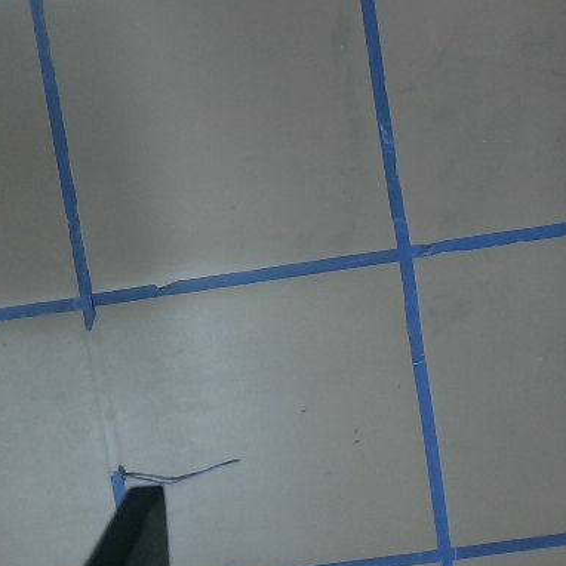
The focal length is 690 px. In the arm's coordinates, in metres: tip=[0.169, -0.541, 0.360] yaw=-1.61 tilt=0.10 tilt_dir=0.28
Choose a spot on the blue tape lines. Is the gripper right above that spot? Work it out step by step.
Blue tape lines: at (403, 249)
Spot straight below the gripper: (353, 315)
Offset right in the picture ≈ 0.039 m
Offset up in the picture ≈ 0.050 m
Picture right, in the arm's axes = (cos(yaw), sin(yaw)) = (cos(-1.61), sin(-1.61)) = (-0.039, -0.999)
Picture up, in the arm's axes = (-sin(yaw), cos(yaw)) = (0.999, -0.039)
Move = offset right × picture right + offset up × picture up = 0.039 × (-0.039, -0.999) + 0.050 × (0.999, -0.039) = (0.048, -0.041) m
Target = tip + move = (0.169, -0.541) + (0.048, -0.041) = (0.217, -0.582) m
Distance to move = √(0.048² + (-0.041)²) = 0.063 m
Lined up (within 0.02 m)? 0.063 ≥ 0.02, so no
